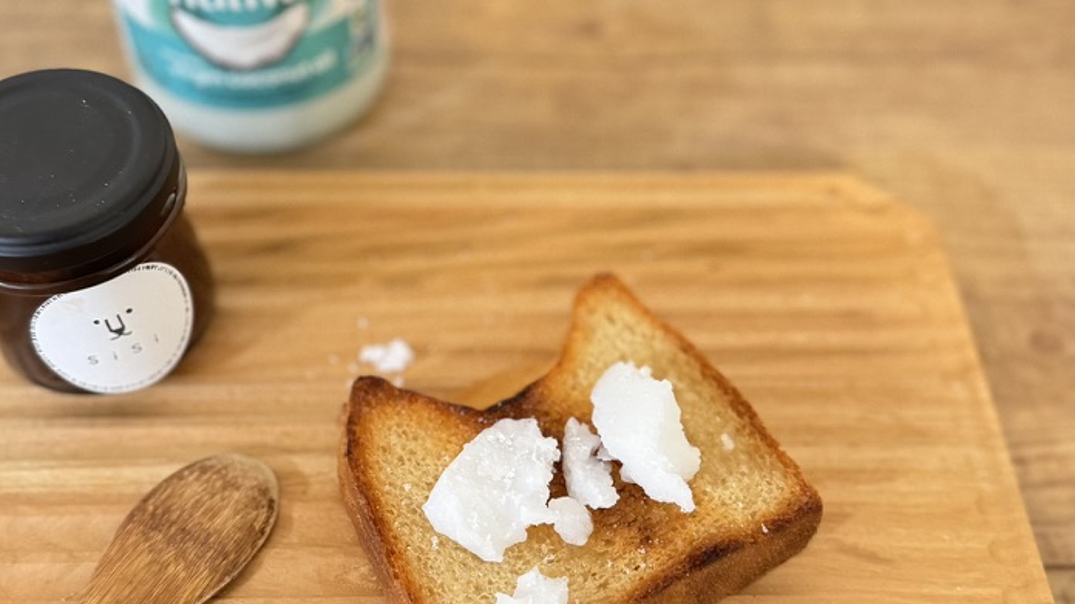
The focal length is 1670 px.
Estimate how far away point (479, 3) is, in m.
0.549
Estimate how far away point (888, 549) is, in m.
0.405
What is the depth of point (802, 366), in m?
0.439
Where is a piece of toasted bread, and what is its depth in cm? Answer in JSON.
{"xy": [624, 535], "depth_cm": 39.0}
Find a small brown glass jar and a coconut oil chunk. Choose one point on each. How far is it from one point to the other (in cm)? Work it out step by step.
Small brown glass jar: at (71, 229), depth ≈ 37.2 cm
Coconut oil chunk: at (644, 433), depth ≈ 38.6 cm
Difference across the image ≈ 13.8 cm
Depth difference = 38.6 - 37.2 = 1.4 cm
Straight-line distance = √(difference across the image² + depth difference²) = √(13.8² + 1.4²) = 13.9 cm
